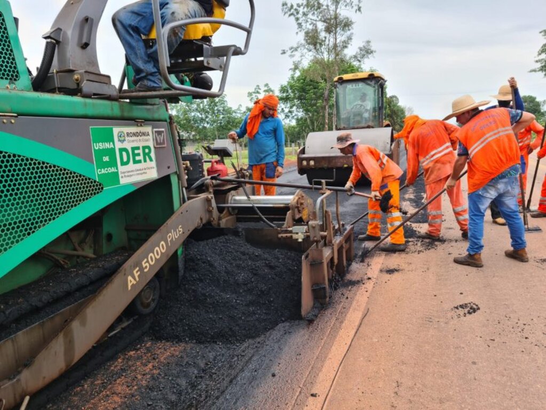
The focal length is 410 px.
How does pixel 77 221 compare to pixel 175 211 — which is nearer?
pixel 77 221

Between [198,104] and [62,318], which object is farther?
[198,104]

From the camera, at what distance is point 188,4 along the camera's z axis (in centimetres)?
269

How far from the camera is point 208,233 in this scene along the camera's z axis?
12.4ft

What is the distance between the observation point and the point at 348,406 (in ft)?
7.41

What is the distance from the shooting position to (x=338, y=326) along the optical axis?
3.16 m

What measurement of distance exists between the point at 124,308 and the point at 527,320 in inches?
114

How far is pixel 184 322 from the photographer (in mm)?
3088

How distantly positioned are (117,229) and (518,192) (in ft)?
13.0

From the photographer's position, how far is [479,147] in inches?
168

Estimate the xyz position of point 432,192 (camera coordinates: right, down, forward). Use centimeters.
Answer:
(220, -17, 570)

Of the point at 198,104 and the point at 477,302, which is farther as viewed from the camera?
the point at 198,104

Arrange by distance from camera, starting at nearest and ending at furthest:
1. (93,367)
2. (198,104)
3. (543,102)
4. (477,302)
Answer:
(93,367) < (477,302) < (198,104) < (543,102)

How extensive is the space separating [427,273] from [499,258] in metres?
1.02

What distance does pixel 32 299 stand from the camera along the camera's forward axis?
213 cm

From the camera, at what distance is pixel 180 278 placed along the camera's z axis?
129 inches

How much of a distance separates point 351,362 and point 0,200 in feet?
7.15

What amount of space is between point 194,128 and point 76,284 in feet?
84.4

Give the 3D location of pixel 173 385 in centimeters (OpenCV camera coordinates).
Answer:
(-60, 109, 248)

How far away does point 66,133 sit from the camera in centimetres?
202

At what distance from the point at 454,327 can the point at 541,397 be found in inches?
33.2

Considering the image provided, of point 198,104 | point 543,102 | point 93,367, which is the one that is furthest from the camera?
point 543,102

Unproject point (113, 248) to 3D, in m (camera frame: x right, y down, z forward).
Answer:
(-1.15, 0.31, 2.96)
